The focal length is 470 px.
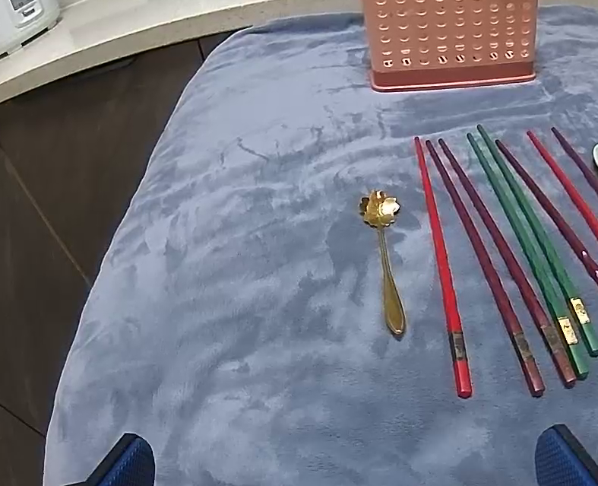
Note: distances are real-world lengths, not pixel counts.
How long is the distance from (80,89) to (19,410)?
0.666m

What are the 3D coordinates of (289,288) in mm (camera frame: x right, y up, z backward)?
(-6, -30, -305)

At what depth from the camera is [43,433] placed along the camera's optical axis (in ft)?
2.922

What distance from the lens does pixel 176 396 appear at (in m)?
0.265

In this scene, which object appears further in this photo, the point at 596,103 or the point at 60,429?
the point at 596,103

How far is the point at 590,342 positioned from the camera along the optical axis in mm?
229

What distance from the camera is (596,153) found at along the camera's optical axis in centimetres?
33.0

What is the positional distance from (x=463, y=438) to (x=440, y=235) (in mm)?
143

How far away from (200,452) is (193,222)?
0.624 ft

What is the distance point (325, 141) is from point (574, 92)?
10.72 inches

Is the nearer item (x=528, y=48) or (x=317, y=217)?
(x=317, y=217)

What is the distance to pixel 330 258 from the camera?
0.316 m

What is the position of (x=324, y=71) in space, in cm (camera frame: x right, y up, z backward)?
(2.8, 20.9, -54.1)

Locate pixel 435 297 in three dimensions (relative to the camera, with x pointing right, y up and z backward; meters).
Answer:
(0.084, -0.033, -0.279)

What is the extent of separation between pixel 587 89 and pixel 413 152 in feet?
0.764

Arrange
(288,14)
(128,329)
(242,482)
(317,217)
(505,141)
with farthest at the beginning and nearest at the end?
(288,14) > (505,141) > (317,217) > (128,329) > (242,482)

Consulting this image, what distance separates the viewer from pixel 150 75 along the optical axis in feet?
2.502

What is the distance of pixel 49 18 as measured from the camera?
95.0cm

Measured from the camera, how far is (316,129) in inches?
17.24

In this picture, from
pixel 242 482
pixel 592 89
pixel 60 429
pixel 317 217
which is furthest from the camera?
pixel 592 89

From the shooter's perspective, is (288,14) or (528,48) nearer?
(528,48)

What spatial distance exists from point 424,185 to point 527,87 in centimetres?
21.3

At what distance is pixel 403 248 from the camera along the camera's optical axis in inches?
12.25
